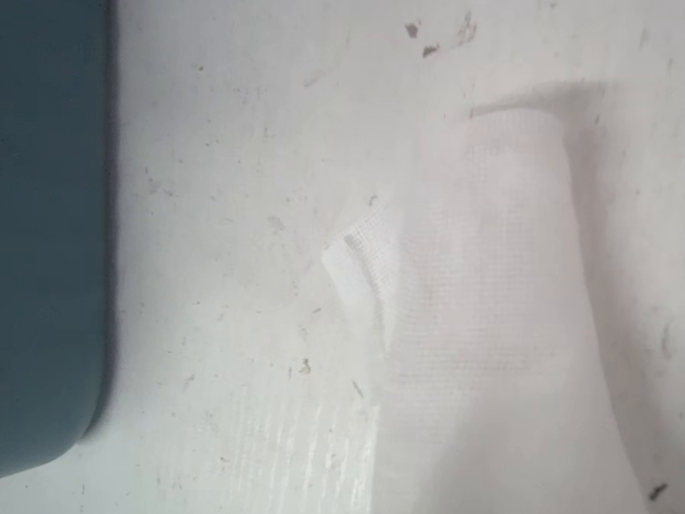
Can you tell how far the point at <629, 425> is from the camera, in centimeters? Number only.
7.6
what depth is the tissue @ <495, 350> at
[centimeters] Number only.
8.5
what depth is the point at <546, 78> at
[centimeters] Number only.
9.0
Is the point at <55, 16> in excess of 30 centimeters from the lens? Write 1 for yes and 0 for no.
0
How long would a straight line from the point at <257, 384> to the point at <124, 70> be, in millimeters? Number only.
109
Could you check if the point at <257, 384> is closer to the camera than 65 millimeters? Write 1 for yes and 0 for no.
0
